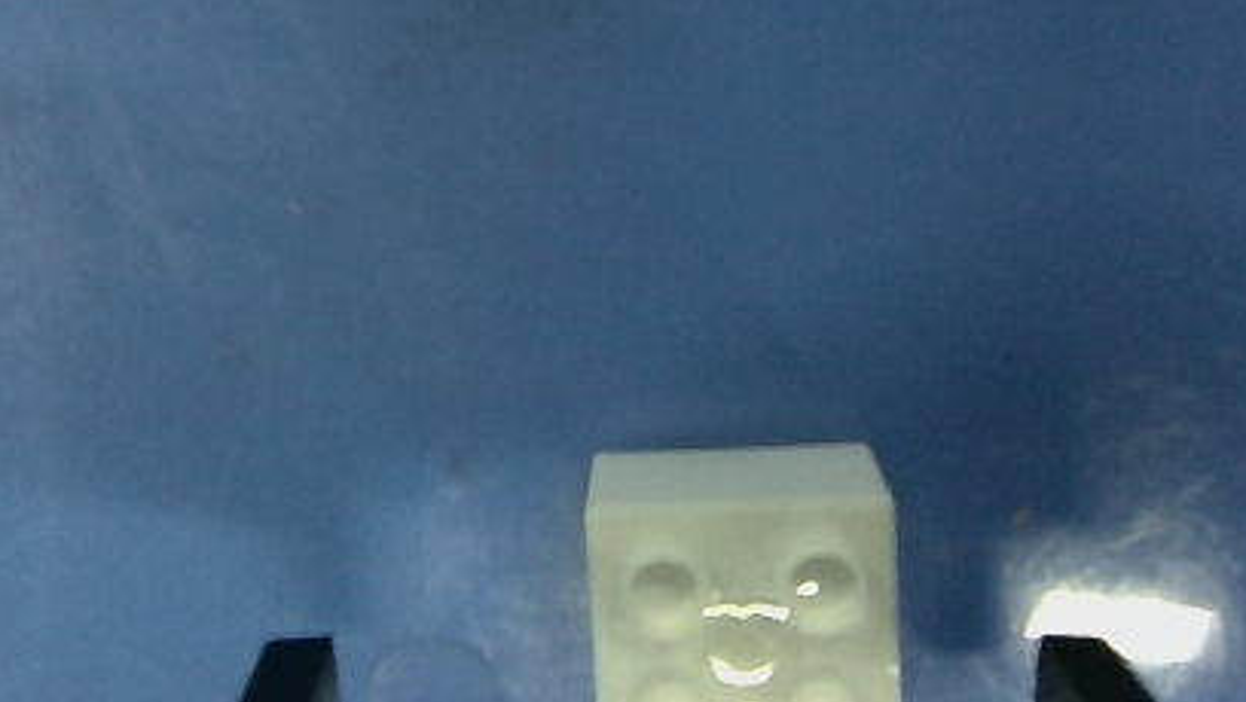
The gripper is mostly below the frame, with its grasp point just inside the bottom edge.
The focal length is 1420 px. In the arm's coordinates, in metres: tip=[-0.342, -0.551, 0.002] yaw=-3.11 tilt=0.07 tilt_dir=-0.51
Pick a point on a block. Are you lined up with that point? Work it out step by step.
Block: pixel (746, 615)
Spot straight below the gripper: (694, 678)
Error right in the picture ≈ 0.005 m
Error up in the picture ≈ 0.011 m
Picture right, in the arm's axes = (cos(yaw), sin(yaw)) = (cos(-3.11), sin(-3.11)) = (-1.000, -0.032)
Picture up, in the arm's axes = (-sin(yaw), cos(yaw)) = (0.032, -1.000)
Move = error right · picture right + error up · picture up = 0.005 · (-1.000, -0.032) + 0.011 · (0.032, -1.000) = (-0.005, -0.011) m
Target = tip + move = (-0.342, -0.551) + (-0.005, -0.011) = (-0.347, -0.562) m
Distance to move = √((-0.005)² + (-0.011)²) = 0.012 m
Lined up (within 0.02 m)? 0.012 < 0.02, so yes
